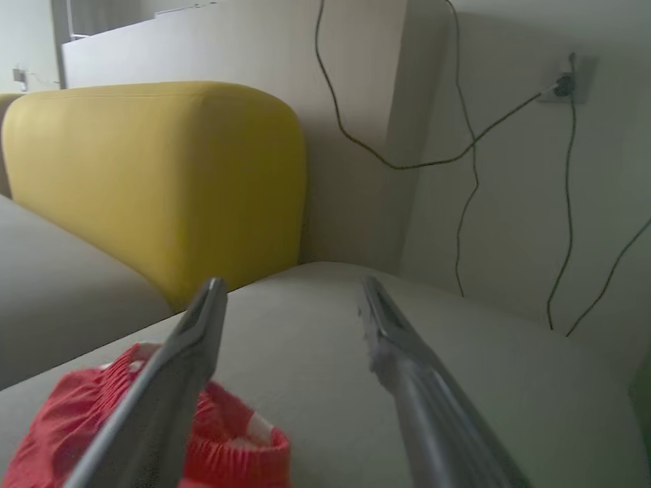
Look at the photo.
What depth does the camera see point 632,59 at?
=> The depth is 24.1 inches.
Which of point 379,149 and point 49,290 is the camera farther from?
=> Point 379,149 lies farther out.
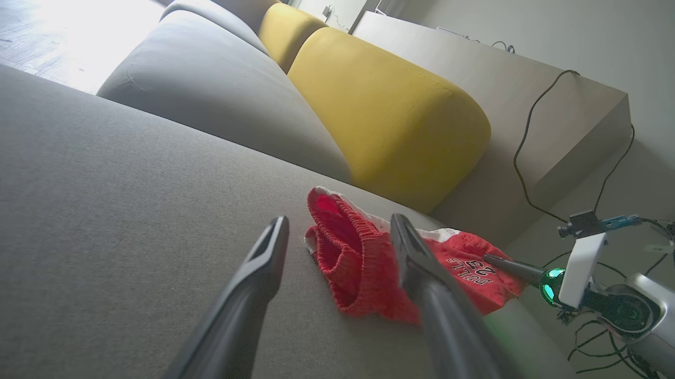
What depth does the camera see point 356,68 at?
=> The depth is 35.1 inches.
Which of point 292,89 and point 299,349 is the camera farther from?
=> Point 292,89 lies farther out.
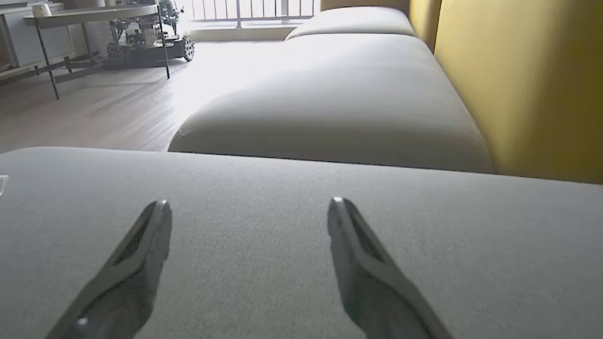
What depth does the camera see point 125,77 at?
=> The depth is 93.1 inches.
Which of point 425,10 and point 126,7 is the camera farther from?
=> Point 126,7 lies farther out.
